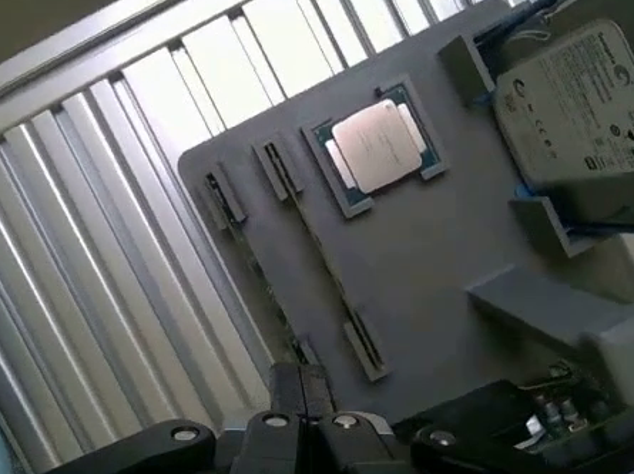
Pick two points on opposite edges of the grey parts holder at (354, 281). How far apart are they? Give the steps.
Actual size ≈ 17.0 cm
Opposite edges: (254, 314), (518, 180)
Apparent size = √((518 − 254)² + (314 − 180)²) = 296 px
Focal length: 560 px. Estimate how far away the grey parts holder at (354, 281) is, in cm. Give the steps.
Distance from the camera = focal length × actual size / apparent size = 560 × 17.0 / 296 = 32.2 cm
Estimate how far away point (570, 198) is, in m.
0.276
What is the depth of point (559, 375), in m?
0.282
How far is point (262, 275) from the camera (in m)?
0.326
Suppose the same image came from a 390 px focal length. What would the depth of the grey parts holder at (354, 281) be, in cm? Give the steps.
Distance from the camera = focal length × actual size / apparent size = 390 × 17.0 / 296 = 22.4 cm
